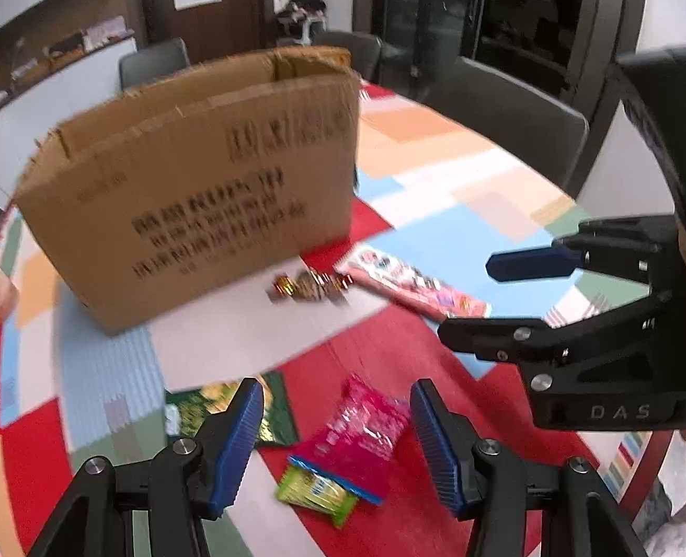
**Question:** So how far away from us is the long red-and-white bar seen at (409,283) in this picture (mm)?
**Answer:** 251mm.

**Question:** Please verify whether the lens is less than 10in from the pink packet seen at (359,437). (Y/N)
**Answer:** Y.

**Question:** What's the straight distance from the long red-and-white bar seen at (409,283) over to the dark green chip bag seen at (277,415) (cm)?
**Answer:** 14.0cm.

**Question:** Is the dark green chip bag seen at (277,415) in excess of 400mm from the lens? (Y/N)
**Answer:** N.

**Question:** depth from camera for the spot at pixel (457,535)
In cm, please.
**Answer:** 13.9cm.

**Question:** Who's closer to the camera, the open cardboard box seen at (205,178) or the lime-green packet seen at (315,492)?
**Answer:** The lime-green packet.

